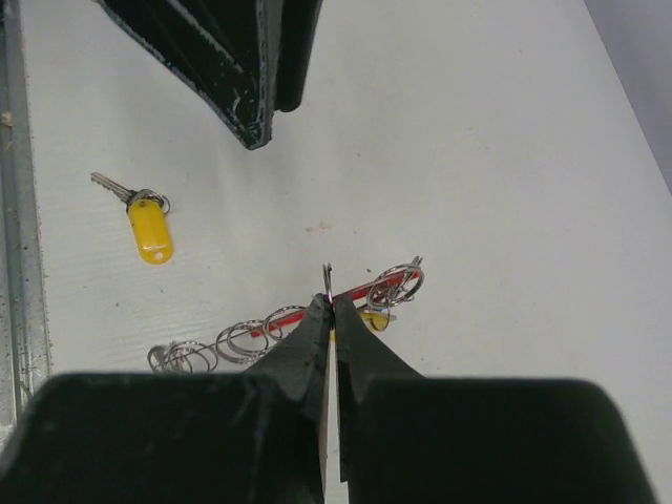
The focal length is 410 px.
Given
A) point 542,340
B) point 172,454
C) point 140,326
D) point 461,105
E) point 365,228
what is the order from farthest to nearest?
1. point 461,105
2. point 542,340
3. point 365,228
4. point 140,326
5. point 172,454

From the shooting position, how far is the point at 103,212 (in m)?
0.288

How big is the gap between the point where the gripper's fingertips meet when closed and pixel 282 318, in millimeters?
166

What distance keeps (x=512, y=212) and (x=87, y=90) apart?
15.75 inches

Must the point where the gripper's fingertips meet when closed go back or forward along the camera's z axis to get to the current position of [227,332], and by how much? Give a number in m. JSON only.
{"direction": "forward", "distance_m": 0.144}

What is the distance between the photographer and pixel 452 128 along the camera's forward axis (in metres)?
0.431

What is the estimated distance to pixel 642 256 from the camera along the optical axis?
1.562 ft

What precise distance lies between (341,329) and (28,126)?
1.011 ft

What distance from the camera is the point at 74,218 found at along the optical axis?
28.0 centimetres

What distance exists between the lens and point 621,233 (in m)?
0.476

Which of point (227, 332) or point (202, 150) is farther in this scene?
point (202, 150)

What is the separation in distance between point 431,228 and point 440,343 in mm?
106

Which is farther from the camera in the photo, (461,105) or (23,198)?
(461,105)

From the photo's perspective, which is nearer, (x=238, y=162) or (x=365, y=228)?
(x=238, y=162)

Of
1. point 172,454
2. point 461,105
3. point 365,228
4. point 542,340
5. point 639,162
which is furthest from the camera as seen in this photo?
point 639,162

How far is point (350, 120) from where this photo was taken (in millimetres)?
387

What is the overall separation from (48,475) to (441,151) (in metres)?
0.424

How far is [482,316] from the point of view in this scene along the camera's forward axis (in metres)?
0.374

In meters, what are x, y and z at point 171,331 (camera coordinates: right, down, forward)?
(-0.115, 0.053, 0.281)

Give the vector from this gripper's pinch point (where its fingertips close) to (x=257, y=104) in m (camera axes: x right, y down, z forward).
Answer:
(-0.030, -0.077, 0.011)

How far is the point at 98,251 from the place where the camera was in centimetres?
27.9

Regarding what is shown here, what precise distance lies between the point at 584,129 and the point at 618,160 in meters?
0.061

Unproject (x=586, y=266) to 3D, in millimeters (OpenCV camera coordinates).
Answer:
(270, 12, 440)

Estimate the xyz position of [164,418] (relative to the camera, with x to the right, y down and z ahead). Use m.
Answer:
(-0.014, 0.013, 0.032)

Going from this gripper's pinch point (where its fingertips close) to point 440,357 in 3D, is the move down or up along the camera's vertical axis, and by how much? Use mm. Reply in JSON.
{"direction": "down", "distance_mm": 70}

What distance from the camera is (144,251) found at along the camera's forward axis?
0.942 feet

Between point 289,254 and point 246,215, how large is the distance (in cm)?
4.6
